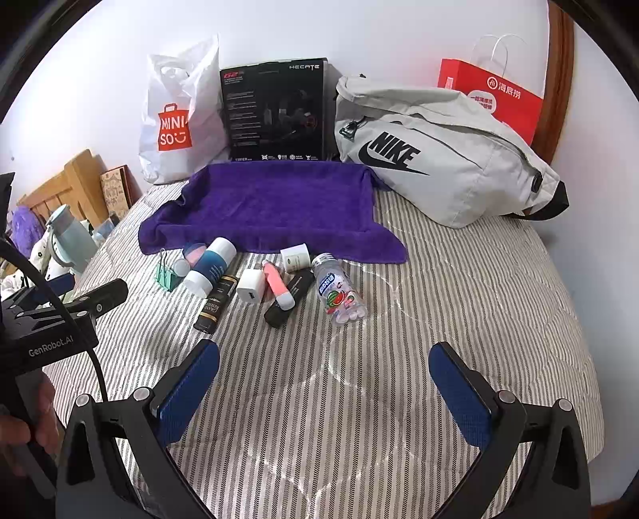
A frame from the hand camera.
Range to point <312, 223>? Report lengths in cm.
The depth is 34.8 cm.
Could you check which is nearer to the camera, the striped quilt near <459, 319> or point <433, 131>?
Closer: the striped quilt near <459, 319>
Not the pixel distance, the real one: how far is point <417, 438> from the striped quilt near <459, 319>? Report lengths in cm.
I'd say 14.1 cm.
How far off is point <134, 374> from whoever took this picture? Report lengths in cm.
I'd estimate 19.5 cm.
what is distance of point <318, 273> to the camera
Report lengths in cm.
26.7 cm from the camera.
